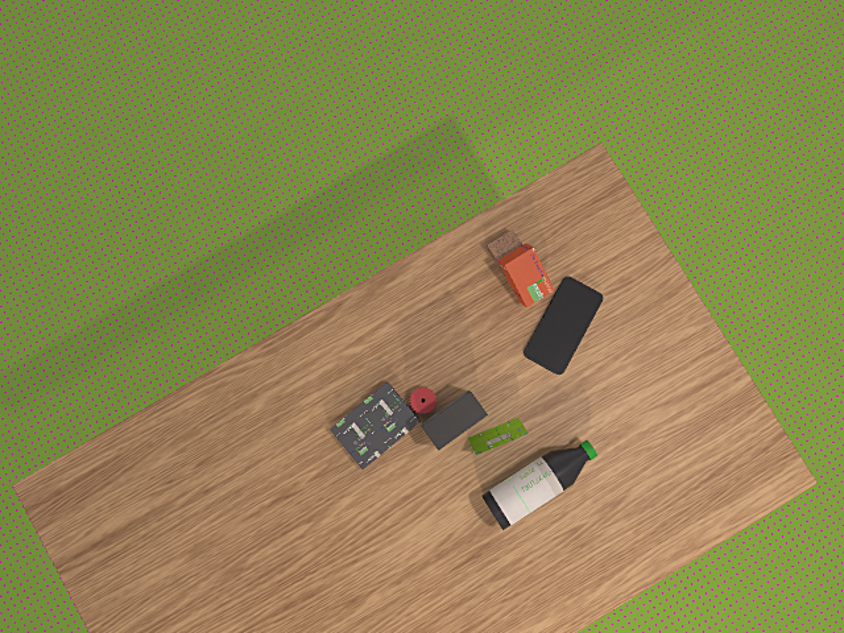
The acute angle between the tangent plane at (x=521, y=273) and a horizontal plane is 26°.
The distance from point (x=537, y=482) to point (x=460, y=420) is 15.1 cm.
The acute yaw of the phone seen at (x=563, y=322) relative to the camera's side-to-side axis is 61°.
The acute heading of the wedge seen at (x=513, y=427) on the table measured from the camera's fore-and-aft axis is 68°.
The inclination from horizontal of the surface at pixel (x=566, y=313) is 0°.
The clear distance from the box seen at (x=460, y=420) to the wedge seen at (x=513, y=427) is 1.8 cm.
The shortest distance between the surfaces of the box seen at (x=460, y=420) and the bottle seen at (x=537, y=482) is 10.0 cm.
